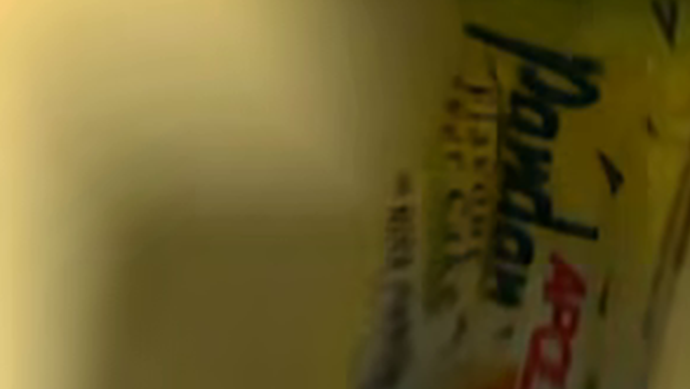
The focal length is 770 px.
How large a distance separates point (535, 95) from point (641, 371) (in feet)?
0.152

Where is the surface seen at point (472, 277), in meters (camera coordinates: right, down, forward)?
(0.019, 0.012, 0.114)

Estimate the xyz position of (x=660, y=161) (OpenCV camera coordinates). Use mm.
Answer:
(48, -5, 117)

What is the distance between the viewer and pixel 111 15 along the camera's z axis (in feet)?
0.386

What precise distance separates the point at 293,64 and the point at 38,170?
4.2cm

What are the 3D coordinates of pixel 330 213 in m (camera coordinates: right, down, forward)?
(-0.002, 0.003, 0.122)

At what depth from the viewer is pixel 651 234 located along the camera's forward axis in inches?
4.60

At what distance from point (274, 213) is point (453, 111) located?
0.032m

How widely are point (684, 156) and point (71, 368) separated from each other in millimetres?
98

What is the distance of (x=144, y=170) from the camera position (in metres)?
0.118

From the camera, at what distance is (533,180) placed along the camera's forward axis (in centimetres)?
11.5

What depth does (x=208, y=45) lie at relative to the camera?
0.396 ft

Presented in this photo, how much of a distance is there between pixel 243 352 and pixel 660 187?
69 mm

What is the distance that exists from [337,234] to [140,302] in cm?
3.2

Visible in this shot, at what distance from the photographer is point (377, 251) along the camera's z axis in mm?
122

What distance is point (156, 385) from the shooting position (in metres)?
0.115

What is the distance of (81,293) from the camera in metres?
0.115

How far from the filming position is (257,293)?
0.119 meters
